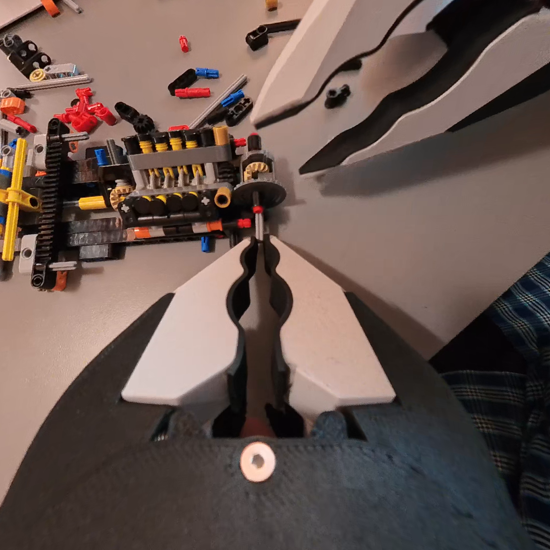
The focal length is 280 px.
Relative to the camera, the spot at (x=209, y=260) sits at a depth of 157 millimetres.
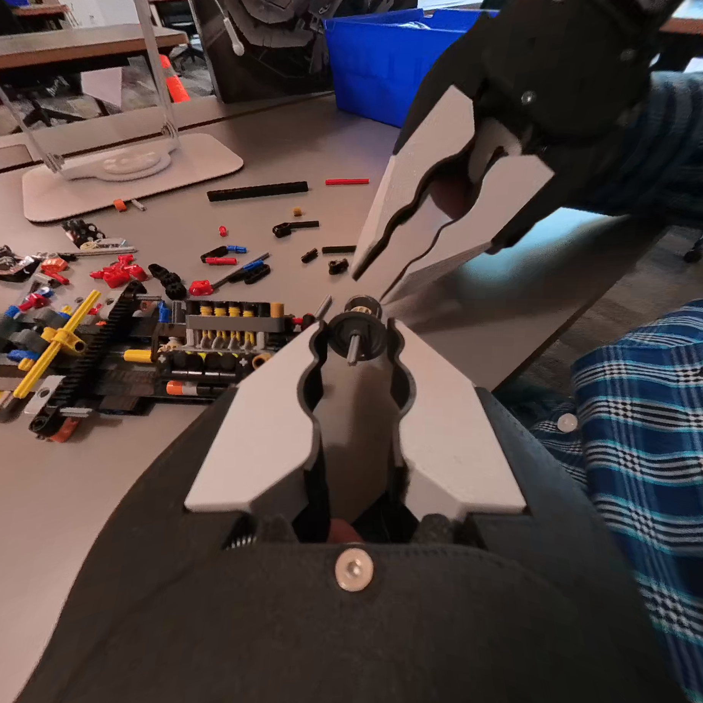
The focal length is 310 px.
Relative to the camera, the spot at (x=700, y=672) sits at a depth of 69 millimetres.
